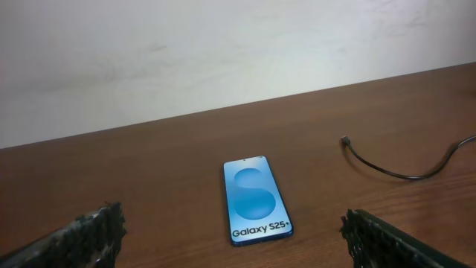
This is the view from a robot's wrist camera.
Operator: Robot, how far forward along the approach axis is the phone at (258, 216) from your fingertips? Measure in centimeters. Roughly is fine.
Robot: 16
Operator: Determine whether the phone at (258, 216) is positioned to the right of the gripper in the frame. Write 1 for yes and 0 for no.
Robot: 1
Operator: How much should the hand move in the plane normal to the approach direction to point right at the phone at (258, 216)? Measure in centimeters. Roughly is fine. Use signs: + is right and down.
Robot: (3, 15)
